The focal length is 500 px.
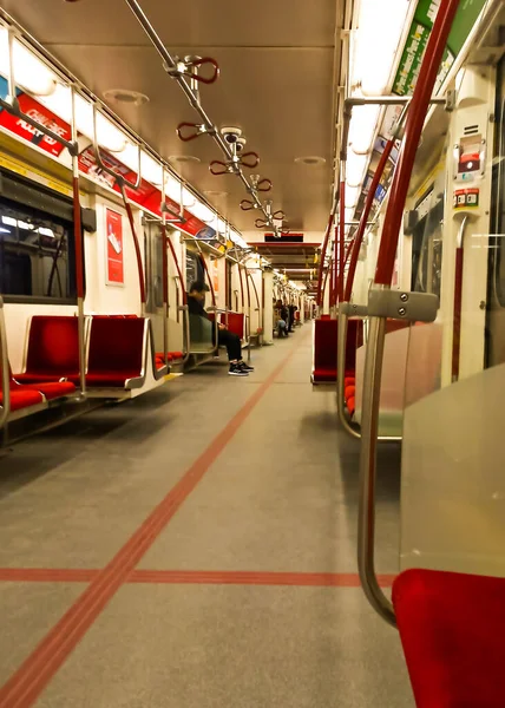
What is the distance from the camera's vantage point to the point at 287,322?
20.4m

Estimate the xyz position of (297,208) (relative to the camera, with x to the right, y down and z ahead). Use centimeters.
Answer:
(87, -279, 965)

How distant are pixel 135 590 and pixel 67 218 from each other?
453 centimetres

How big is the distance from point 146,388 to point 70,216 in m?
2.35

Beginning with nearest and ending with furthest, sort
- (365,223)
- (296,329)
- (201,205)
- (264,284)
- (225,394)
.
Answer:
(365,223) → (225,394) → (201,205) → (264,284) → (296,329)

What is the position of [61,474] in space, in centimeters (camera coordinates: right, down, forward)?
(-122, 77, 322)

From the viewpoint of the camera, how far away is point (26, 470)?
3.31 metres

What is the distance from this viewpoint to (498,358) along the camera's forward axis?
2.15 metres

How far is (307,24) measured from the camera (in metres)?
3.56

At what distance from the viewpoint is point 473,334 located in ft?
7.53

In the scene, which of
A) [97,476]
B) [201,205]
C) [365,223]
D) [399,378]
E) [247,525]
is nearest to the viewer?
[399,378]

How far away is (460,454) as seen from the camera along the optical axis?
1.33m

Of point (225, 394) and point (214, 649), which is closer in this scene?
point (214, 649)

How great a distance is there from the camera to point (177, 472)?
10.7 feet

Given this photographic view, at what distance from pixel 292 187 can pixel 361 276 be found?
3.12 meters

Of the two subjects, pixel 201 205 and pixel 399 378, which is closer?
pixel 399 378

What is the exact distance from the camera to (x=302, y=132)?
568 cm

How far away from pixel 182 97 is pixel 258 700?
4.84 m

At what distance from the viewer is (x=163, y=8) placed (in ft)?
11.2

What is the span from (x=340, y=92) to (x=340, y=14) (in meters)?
0.60

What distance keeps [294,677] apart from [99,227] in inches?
222

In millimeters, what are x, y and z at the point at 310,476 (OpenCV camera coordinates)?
(372, 777, 3207)

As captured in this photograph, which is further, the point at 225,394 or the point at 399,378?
the point at 225,394
